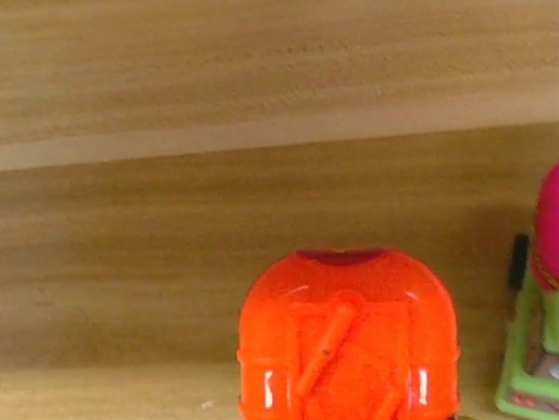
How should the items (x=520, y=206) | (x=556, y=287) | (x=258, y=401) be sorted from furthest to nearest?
1. (x=520, y=206)
2. (x=556, y=287)
3. (x=258, y=401)

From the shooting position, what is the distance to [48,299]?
0.16 meters

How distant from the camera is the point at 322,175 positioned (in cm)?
15.6

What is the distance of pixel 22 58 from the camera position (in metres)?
0.20

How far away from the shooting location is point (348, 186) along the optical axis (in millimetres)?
153

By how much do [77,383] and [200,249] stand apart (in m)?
0.04

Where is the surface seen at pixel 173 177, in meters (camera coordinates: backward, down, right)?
(-0.167, -0.009, -0.030)

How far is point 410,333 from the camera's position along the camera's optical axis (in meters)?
0.07

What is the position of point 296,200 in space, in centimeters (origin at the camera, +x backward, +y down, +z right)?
(-15.4, -0.2, 0.5)

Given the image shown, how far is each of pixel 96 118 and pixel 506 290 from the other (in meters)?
0.13

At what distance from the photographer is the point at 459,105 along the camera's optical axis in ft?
0.51

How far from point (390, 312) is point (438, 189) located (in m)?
0.09

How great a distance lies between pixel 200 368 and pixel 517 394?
2.89 inches

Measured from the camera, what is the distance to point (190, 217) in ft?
0.52

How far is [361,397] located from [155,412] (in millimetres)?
86

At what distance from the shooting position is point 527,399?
0.11 metres

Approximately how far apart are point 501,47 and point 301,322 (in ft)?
0.42

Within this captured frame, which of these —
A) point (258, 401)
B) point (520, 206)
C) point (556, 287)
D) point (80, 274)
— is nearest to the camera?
point (258, 401)

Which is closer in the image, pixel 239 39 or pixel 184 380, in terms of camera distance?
pixel 184 380

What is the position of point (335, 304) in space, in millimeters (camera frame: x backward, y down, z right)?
(-66, 11, 7)

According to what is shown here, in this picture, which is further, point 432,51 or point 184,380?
point 432,51

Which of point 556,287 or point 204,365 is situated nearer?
point 556,287

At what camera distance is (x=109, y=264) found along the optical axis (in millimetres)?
159
